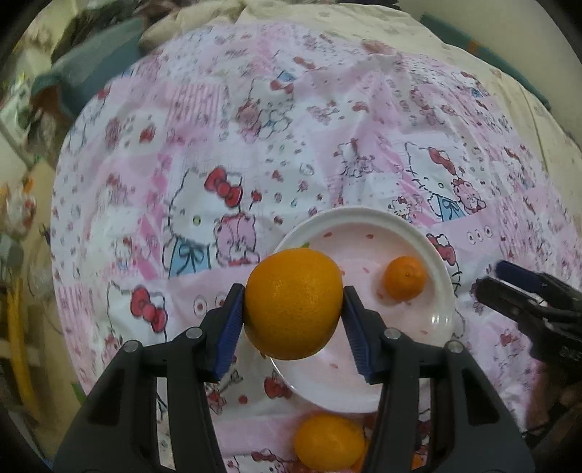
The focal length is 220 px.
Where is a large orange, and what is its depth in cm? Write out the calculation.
Pixel: (294, 294)
Edge pixels: (244, 301), (340, 306)
Apparent span = √((340 - 244)² + (306 - 301)²) = 96 px
Real span ≈ 4.7 cm
Depth = focal length × real span / apparent span = 220 × 4.7 / 96 = 10.8 cm
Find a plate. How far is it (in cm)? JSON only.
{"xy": [362, 238], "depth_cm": 22.9}
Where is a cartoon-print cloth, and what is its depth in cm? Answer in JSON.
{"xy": [233, 133], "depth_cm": 29.0}
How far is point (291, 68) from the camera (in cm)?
34.9
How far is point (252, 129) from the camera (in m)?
0.298
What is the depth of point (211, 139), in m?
0.279
